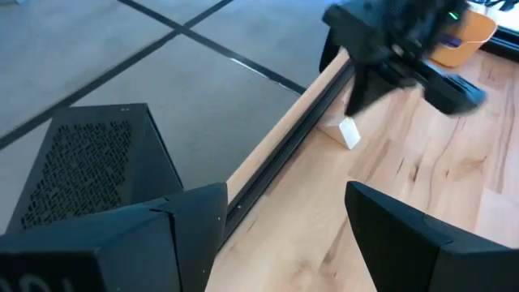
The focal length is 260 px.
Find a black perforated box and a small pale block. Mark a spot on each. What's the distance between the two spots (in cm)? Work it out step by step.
Black perforated box: at (103, 169), depth ≈ 62.3 cm
Small pale block: at (337, 126), depth ≈ 37.1 cm
Offset across the image ≈ 49.3 cm
Depth offset = 62.3 - 37.1 = 25.2 cm
Total distance = √(offset across the image² + depth offset²) = √(49.3² + 25.2²) = 55.4 cm
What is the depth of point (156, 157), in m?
0.795
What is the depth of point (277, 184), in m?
0.326
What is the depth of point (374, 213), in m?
0.082
